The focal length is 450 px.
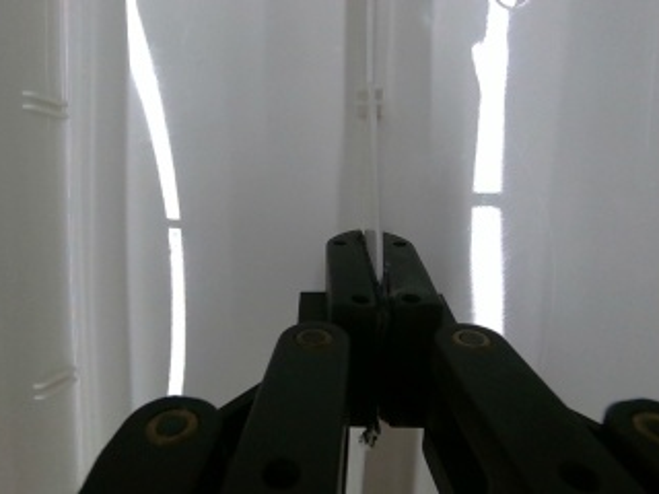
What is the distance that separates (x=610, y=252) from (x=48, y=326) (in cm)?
21.7

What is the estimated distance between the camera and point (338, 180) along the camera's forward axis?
169 millimetres

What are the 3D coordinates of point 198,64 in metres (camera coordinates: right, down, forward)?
(-0.050, -0.070, 0.170)

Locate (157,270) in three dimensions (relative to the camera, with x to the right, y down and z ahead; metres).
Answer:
(-0.070, 0.010, 0.181)

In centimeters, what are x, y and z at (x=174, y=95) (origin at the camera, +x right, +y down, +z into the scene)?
(-6.0, -5.9, 17.2)

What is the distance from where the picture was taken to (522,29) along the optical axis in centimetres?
15.4

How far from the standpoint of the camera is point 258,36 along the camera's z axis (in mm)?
166

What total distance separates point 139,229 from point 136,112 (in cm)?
4.6

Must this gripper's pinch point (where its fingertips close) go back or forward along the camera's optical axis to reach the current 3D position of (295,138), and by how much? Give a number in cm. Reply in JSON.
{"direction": "forward", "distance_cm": 5.5}

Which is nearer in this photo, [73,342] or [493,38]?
[493,38]

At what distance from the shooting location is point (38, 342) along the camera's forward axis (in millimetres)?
173

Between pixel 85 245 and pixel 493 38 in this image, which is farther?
pixel 85 245

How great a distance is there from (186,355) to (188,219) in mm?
56

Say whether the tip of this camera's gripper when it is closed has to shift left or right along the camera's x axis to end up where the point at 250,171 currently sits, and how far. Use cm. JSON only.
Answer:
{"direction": "left", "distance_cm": 4.0}

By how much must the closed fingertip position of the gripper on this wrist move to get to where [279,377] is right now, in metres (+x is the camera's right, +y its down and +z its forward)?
(-0.017, 0.012, -0.047)

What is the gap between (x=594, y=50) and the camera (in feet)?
0.50

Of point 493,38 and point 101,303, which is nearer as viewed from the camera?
point 493,38

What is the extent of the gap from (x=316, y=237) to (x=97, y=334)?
0.10 meters

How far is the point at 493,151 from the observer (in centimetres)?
16.2

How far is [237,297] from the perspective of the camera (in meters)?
0.18

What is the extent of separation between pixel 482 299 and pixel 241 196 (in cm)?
10.0

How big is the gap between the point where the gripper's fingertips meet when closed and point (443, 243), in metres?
0.06

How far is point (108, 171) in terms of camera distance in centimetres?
17.8

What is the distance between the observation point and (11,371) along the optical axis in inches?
6.50

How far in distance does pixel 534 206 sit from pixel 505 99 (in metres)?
0.04
